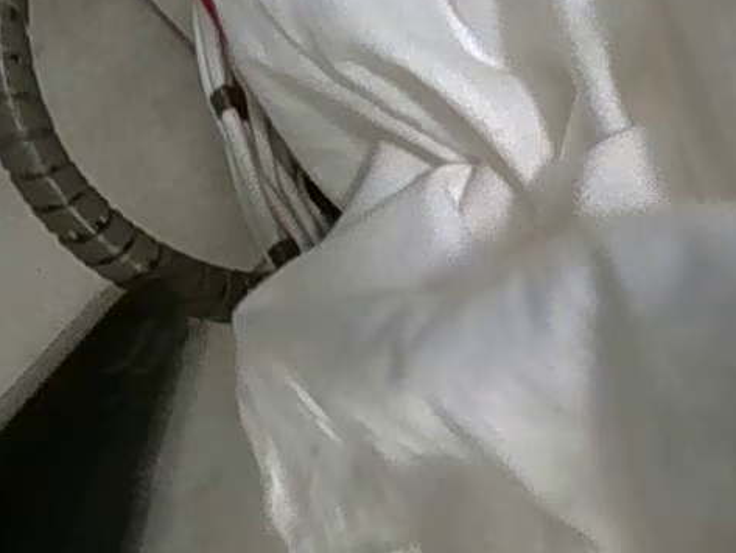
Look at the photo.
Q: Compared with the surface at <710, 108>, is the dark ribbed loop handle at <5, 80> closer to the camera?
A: No
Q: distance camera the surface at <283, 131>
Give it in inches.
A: 8.5 in
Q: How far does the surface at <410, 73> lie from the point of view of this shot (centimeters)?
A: 17.4 cm
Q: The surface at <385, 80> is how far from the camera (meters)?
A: 0.179 m
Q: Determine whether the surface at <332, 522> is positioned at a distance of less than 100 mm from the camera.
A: No
